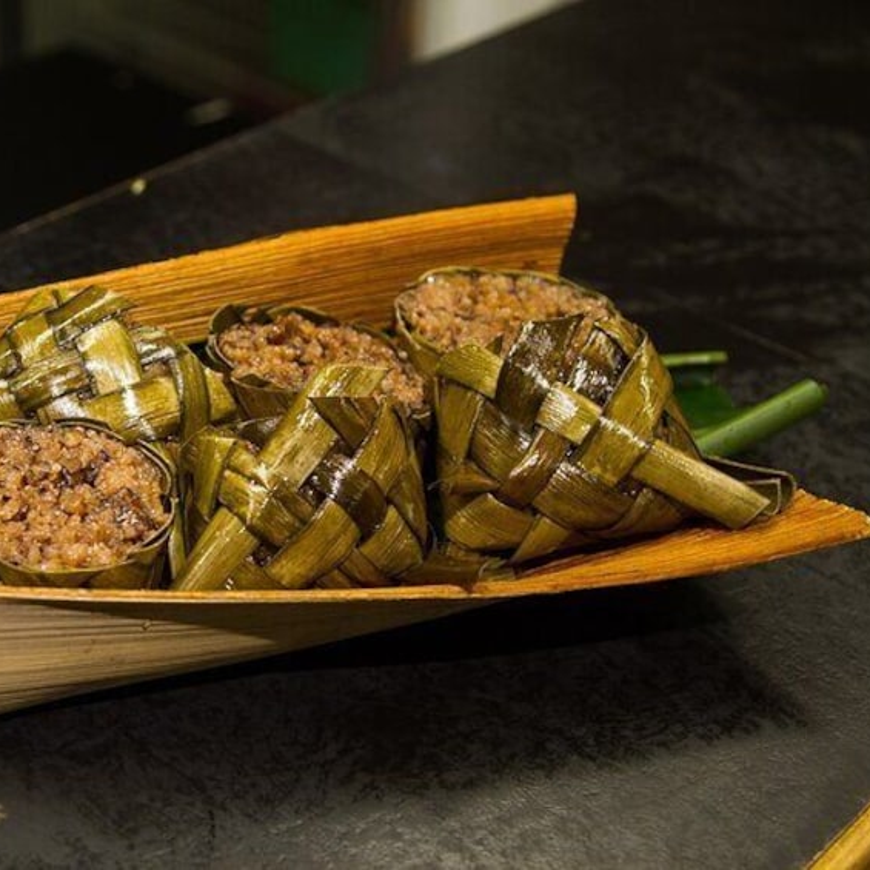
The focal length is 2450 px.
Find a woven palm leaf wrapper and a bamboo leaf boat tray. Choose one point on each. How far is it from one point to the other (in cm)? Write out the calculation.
Woven palm leaf wrapper: pixel (575, 444), depth ≈ 65.5 cm
Bamboo leaf boat tray: pixel (157, 632), depth ≈ 62.3 cm
Offset in the image plane ≈ 12.0 cm
Depth offset = 65.5 - 62.3 = 3.2 cm
Total distance = √(offset in the image plane² + depth offset²) = √(12.0² + 3.2²) = 12.4 cm
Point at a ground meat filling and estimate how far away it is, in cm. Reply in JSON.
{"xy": [53, 496], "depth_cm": 63.3}
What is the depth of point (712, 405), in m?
0.760
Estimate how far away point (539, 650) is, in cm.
69.4
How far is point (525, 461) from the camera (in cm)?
65.4
